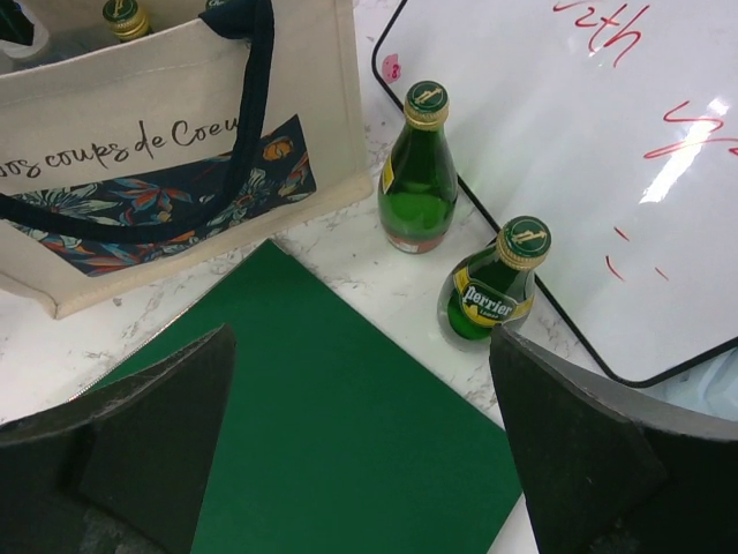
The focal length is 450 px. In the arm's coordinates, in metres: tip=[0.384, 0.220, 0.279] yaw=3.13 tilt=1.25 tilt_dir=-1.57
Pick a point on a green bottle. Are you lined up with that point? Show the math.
Green bottle: at (419, 189)
Spot straight below the gripper: (371, 413)
Error right in the image ≈ 0.038 m
Error up in the image ≈ 0.152 m
Image right, in the arm's axes = (cos(yaw), sin(yaw)) = (cos(3.13), sin(3.13)) = (-1.000, 0.012)
Image up, in the arm's axes = (-sin(yaw), cos(yaw)) = (-0.012, -1.000)
Move = error right · image right + error up · image up = 0.038 · (-1.000, 0.012) + 0.152 · (-0.012, -1.000) = (-0.040, -0.152) m
Goal = tip + move = (0.384, 0.220) + (-0.040, -0.152) = (0.344, 0.068) m
Distance to move = √((-0.040)² + (-0.152)²) = 0.157 m
Lined up (within 0.02 m)? 0.157 ≥ 0.02, so no
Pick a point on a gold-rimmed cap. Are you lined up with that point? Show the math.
Gold-rimmed cap: at (427, 100)
Spot straight below the gripper: (371, 413)
Error right in the image ≈ 0.038 m
Error up in the image ≈ 0.167 m
Image right, in the arm's axes = (cos(yaw), sin(yaw)) = (cos(3.13), sin(3.13)) = (-1.000, 0.012)
Image up, in the arm's axes = (-sin(yaw), cos(yaw)) = (-0.012, -1.000)
Move = error right · image right + error up · image up = 0.038 · (-1.000, 0.012) + 0.167 · (-0.012, -1.000) = (-0.040, -0.167) m
Goal = tip + move = (0.384, 0.220) + (-0.040, -0.167) = (0.344, 0.053) m
Distance to move = √((-0.040)² + (-0.167)²) = 0.172 m
Lined up (within 0.02 m)? 0.172 ≥ 0.02, so no
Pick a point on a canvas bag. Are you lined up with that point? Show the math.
Canvas bag: at (119, 133)
Spot straight below the gripper: (371, 413)
Error right in the image ≈ -0.143 m
Error up in the image ≈ 0.138 m
Image right, in the arm's axes = (cos(yaw), sin(yaw)) = (cos(3.13), sin(3.13)) = (-1.000, 0.012)
Image up, in the arm's axes = (-sin(yaw), cos(yaw)) = (-0.012, -1.000)
Move = error right · image right + error up · image up = -0.143 · (-1.000, 0.012) + 0.138 · (-0.012, -1.000) = (0.141, -0.140) m
Goal = tip + move = (0.384, 0.220) + (0.141, -0.140) = (0.525, 0.080) m
Distance to move = √(0.141² + (-0.140)²) = 0.199 m
Lined up (within 0.02 m)? 0.199 ≥ 0.02, so no
